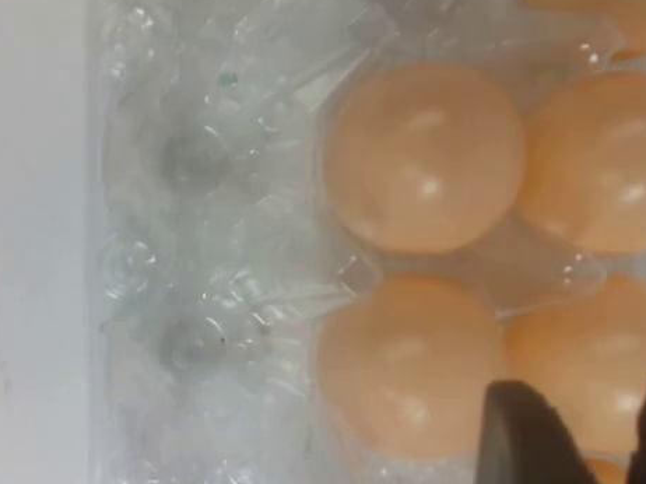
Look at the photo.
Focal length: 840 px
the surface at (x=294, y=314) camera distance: 23.3 cm
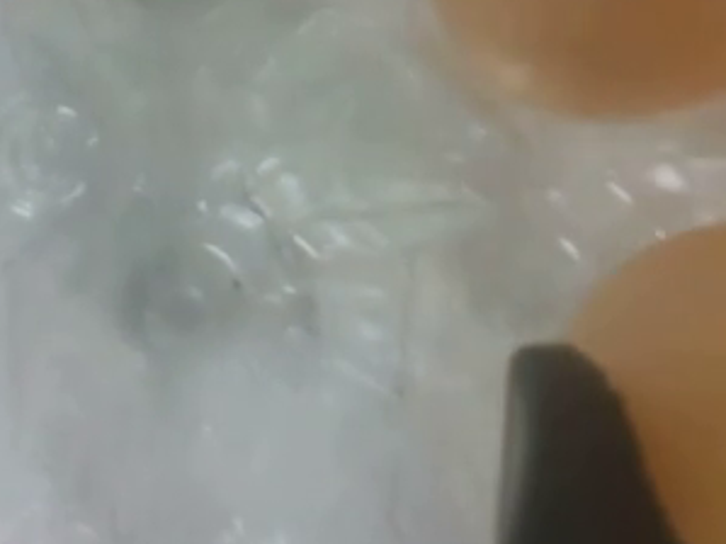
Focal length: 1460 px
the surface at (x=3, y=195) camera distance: 20.4 cm
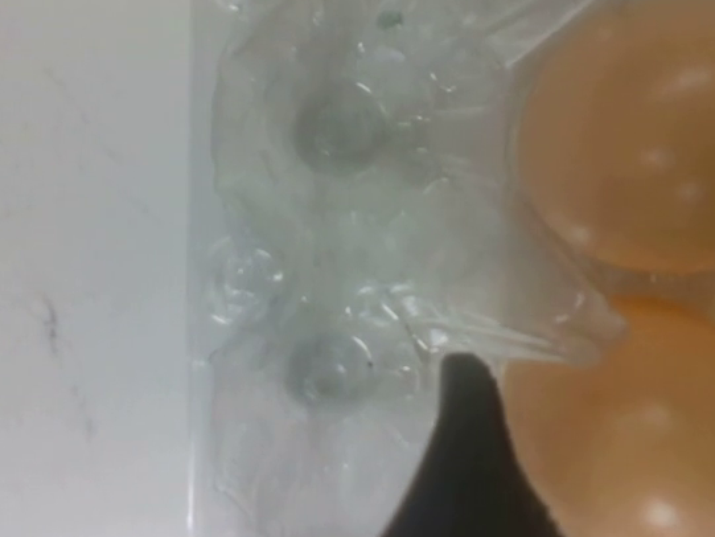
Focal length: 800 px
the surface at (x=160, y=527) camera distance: 17.2 cm
